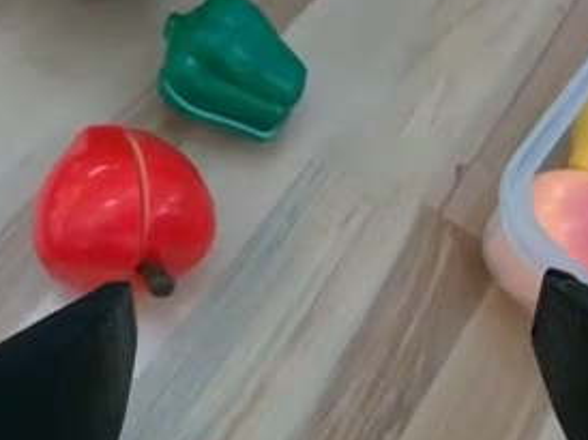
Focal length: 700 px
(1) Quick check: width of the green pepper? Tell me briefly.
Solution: It measures about 5.4 cm.
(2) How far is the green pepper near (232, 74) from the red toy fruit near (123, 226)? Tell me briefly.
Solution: I'd say 7.4 cm.
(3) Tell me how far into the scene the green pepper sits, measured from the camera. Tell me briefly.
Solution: Depth: 25.3 cm.
